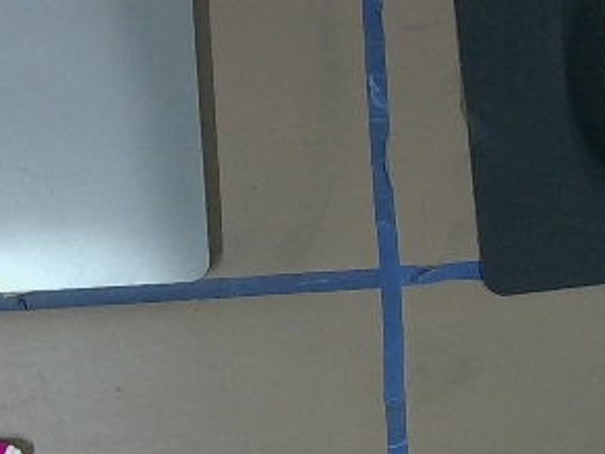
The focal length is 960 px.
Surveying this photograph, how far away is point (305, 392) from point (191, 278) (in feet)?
0.258

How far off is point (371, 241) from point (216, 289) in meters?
0.079

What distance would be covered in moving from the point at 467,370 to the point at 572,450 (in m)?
0.068

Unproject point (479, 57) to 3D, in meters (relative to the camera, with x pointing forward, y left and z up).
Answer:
(0.466, -0.085, 0.081)

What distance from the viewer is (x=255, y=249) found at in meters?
0.466

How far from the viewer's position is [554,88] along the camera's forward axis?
466mm

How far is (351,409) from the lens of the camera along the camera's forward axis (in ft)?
1.536

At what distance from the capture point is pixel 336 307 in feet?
1.532

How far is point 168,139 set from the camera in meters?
0.460

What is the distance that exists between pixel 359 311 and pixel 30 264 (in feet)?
0.522

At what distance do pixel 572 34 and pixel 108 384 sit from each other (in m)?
0.280

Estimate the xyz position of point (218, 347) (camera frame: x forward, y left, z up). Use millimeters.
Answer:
(467, 41, -59)

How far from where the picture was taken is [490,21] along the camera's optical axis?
1.527ft

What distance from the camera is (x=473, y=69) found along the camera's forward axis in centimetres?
46.6

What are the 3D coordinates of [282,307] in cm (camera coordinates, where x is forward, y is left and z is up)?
(46.7, 1.0, -3.9)

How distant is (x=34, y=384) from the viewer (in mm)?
466

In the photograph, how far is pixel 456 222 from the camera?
0.467 m

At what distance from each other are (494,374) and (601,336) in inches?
2.21
